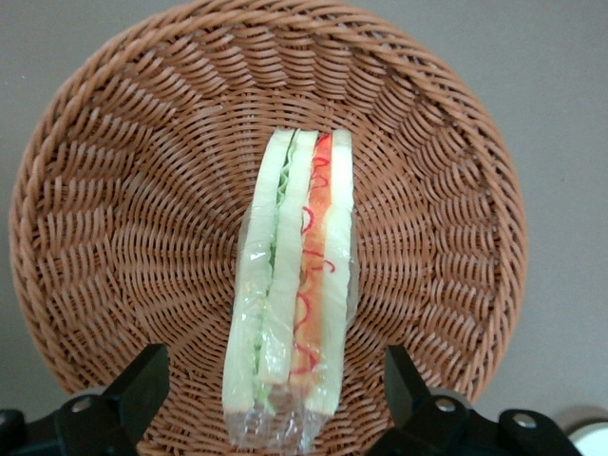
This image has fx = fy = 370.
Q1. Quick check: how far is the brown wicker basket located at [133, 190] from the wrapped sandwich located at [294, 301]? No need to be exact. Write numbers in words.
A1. One hundred fifty-three millimetres.

